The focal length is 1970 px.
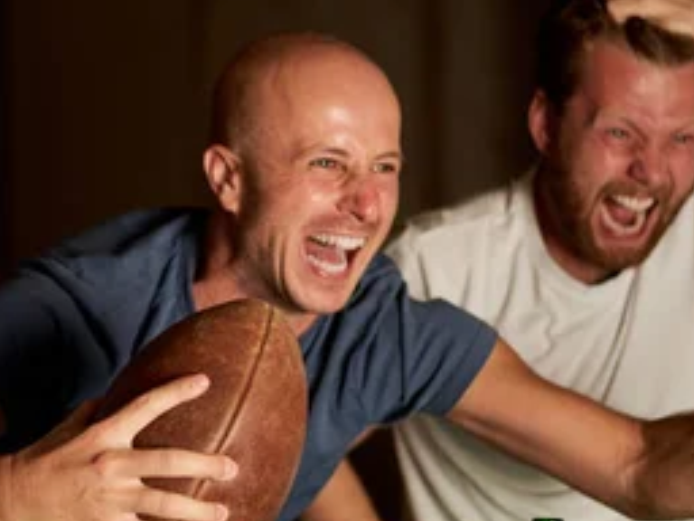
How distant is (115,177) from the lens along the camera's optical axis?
6235mm

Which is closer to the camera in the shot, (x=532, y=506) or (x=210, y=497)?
(x=210, y=497)

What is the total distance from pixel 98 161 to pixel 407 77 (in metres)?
1.02

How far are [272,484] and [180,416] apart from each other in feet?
0.40

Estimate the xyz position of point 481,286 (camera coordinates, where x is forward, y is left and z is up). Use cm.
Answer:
(275, -18, -4)

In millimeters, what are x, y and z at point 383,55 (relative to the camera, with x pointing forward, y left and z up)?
(6105, -111, 629)

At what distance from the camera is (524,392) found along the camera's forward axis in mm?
2402

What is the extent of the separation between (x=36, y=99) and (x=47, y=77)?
0.08 meters

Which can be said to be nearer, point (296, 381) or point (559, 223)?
point (296, 381)

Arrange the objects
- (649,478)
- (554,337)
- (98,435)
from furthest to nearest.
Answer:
(554,337) > (649,478) > (98,435)

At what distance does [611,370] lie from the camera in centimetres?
274

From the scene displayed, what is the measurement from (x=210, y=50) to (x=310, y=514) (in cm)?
369

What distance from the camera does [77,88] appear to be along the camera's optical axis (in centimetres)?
628

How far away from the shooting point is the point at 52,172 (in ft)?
20.6

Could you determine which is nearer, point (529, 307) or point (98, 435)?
point (98, 435)

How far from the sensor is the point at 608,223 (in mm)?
2752

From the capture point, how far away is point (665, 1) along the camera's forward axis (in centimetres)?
275

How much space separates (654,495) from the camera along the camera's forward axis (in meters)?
2.33

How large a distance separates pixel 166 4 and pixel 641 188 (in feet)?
12.2

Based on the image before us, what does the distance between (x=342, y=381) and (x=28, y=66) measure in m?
4.17

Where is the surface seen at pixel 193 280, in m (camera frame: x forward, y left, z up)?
(2.39, 0.19, -0.02)

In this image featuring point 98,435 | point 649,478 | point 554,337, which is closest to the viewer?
point 98,435

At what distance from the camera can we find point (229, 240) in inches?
94.6
